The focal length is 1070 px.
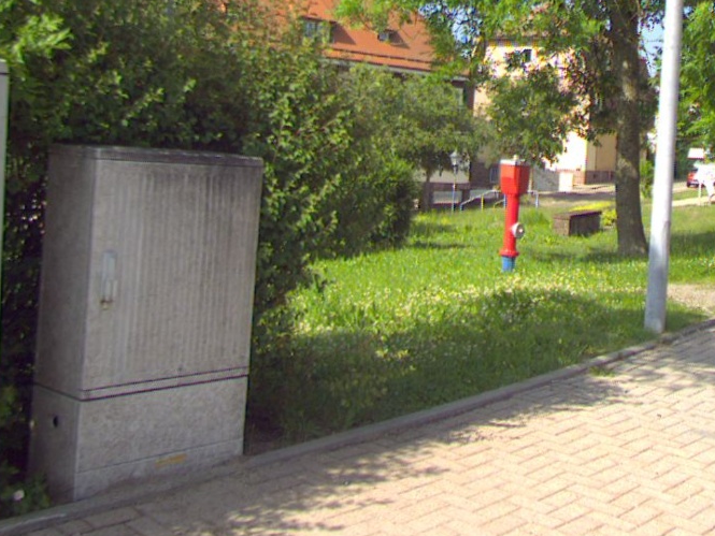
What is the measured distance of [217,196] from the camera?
417 cm

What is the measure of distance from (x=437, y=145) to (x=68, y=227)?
53.7 m

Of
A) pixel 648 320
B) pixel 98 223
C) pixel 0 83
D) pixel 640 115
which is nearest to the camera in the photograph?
pixel 0 83

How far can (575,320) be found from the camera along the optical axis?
25.6 ft

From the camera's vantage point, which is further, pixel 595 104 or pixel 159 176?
pixel 595 104

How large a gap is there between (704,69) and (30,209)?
9271 millimetres

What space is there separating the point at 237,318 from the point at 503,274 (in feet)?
13.0

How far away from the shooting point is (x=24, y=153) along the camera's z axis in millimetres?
4043

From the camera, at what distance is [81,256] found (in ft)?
12.6

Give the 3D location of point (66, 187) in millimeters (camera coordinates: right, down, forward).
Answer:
(-1056, -289, 3922)

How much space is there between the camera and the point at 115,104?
13.6 feet

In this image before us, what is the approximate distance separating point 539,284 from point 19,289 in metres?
5.87

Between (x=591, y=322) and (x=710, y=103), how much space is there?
507 centimetres

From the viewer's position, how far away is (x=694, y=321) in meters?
8.09

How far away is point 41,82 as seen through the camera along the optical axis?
4008mm

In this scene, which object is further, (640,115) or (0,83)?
(640,115)

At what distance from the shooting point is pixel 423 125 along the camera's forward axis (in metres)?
59.6

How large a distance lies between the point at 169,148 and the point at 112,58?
1.42 feet

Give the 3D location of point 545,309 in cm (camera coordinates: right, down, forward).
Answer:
(145, 31, 821)

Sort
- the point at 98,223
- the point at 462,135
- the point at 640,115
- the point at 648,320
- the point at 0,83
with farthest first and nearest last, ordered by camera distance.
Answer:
the point at 462,135 > the point at 640,115 > the point at 648,320 > the point at 98,223 > the point at 0,83

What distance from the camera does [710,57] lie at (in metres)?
11.8

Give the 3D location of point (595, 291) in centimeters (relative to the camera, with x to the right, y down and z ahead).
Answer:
(207, 19, 926)

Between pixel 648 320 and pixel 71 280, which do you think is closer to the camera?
pixel 71 280
